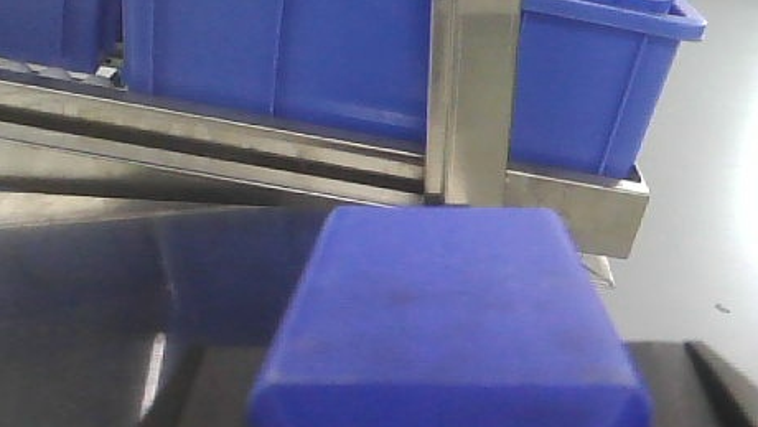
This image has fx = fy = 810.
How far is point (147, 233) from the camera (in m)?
0.59
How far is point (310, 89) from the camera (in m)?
0.68
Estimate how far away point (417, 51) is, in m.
0.67
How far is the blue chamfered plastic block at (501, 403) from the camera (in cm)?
8.0
